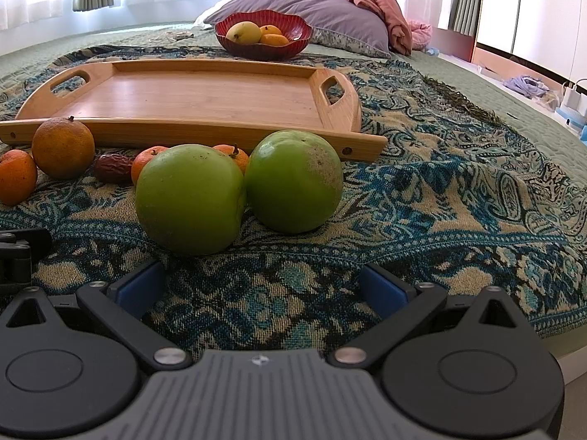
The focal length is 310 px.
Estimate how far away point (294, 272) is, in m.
0.149
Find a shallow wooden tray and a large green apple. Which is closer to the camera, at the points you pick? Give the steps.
Shallow wooden tray: at (132, 103), depth ≈ 31.6 cm
Large green apple: at (190, 191), depth ≈ 13.4 cm
Comparison: 13.4 < 31.6
Closer: large green apple
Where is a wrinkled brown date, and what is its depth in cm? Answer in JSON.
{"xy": [112, 167], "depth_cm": 19.5}
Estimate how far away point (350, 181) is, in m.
0.215
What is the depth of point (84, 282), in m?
0.132
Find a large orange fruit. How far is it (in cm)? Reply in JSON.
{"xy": [63, 144], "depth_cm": 18.6}
